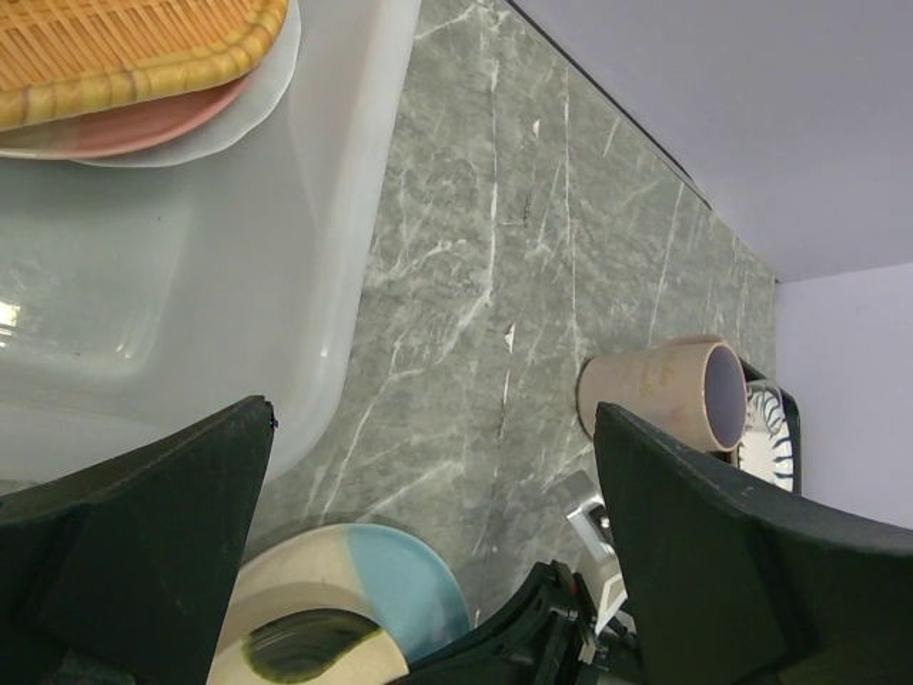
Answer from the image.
Counting only the direction the gripper points, the pink plate at pixel (129, 132) is ahead of the jaw tips by 111 mm.
Relative to the camera, the white plate at pixel (278, 72) sits at a depth of 262 mm.
Laterally, the pink plate at pixel (129, 132) lies away from the gripper tips by 118 mm to the left.
Measured left/right from the fingertips, the white plate at pixel (278, 72) sits 79 mm to the left.
To grasp the woven bamboo-colour tray at pixel (114, 43), the jaws have to slide left.
